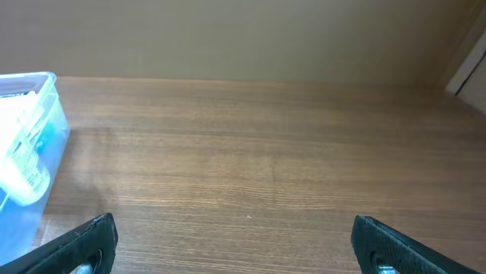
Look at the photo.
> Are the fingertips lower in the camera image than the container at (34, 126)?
Yes.
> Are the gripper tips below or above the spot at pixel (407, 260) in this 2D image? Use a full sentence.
In the 2D image, the gripper tips are above the spot at pixel (407, 260).
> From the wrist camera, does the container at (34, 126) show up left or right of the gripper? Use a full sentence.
Horizontally, the container at (34, 126) is offset from the gripper to the left.
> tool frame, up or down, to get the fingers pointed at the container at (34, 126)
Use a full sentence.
In the gripper's own frame, the vertical direction toward the container at (34, 126) is down.
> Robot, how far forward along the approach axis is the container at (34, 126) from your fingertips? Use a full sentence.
To be level with the container at (34, 126), the gripper must still advance 17 cm.
